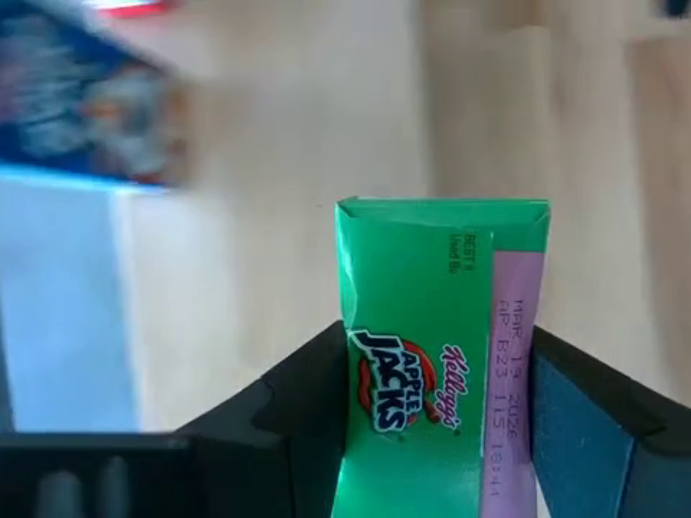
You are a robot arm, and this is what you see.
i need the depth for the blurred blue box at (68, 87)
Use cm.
21.3
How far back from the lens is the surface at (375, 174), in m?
0.259
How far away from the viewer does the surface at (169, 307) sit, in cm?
30.0
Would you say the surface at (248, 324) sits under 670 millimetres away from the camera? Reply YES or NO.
YES.
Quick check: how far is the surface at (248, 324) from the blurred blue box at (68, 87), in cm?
14.7
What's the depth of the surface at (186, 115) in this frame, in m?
0.286
